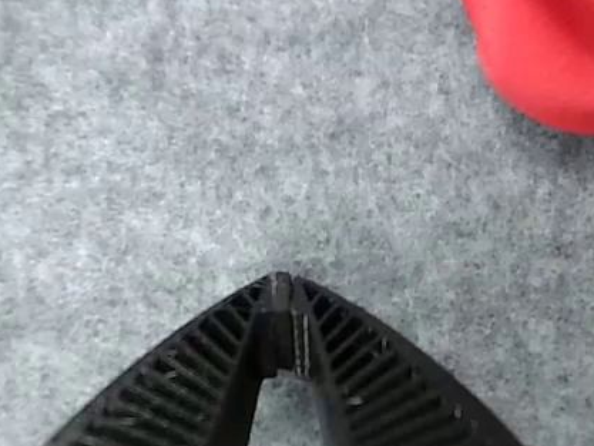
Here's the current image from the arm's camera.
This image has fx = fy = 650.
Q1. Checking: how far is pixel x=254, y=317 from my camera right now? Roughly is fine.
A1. 11 centimeters.

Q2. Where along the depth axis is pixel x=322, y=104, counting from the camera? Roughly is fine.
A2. 13 centimeters.

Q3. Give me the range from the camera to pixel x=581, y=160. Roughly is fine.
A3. 12 centimeters.

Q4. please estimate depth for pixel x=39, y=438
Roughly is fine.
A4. 14 centimeters.

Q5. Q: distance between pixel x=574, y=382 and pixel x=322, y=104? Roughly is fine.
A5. 7 centimeters.

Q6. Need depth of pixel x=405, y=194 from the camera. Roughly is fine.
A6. 13 centimeters.

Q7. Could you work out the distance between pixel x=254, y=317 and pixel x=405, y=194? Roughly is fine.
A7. 4 centimeters.

